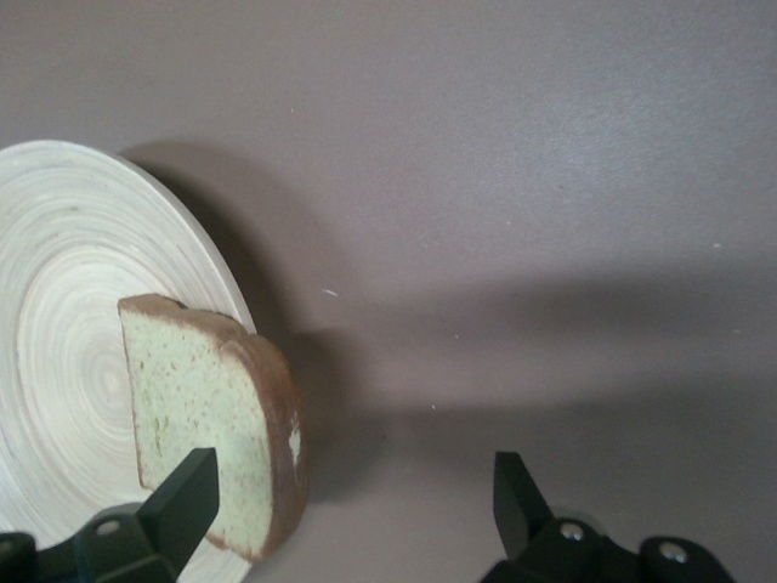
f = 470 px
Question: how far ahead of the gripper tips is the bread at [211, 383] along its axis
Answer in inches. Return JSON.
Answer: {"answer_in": 2.2}

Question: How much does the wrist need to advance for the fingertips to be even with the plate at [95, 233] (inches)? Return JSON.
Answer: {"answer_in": 5.3}

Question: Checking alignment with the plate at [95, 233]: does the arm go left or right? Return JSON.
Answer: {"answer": "left"}

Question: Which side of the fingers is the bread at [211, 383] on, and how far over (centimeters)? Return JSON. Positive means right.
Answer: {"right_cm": -7.2}

